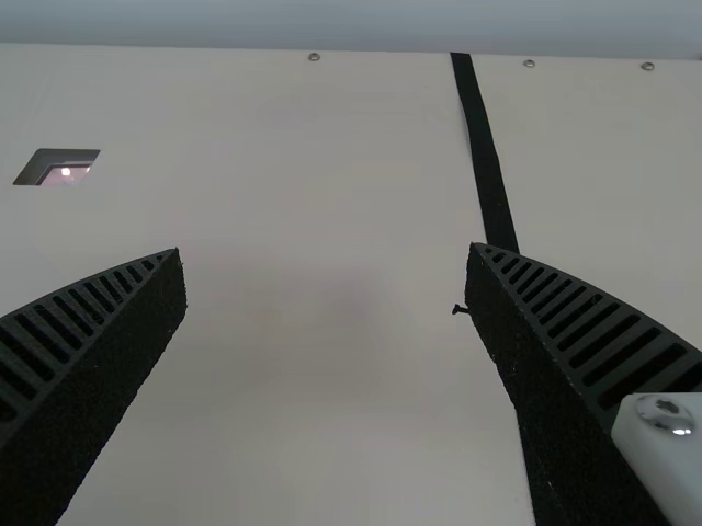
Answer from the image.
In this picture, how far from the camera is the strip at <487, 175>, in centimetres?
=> 39 cm
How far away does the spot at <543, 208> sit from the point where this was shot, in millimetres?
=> 365 mm
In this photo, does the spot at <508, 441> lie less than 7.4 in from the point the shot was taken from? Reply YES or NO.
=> NO
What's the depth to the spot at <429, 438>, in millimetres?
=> 255 mm
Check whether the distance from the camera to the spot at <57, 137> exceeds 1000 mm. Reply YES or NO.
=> NO
